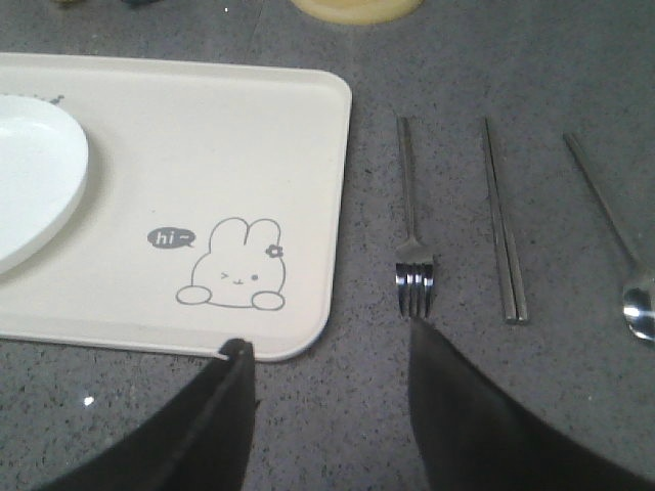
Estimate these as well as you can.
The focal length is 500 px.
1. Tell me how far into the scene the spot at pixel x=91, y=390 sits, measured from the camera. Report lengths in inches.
Roughly 11.0 inches.
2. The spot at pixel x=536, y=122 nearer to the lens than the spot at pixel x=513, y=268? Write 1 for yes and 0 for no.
0
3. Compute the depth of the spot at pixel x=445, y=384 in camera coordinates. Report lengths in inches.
Roughly 3.5 inches.
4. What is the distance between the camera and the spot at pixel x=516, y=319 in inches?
Roughly 11.9 inches.
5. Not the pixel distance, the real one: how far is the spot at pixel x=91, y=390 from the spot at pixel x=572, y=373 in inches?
Roughly 10.5 inches.
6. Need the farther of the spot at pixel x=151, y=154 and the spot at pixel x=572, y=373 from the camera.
The spot at pixel x=151, y=154.
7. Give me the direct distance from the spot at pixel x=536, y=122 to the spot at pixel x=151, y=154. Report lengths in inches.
Roughly 12.1 inches.
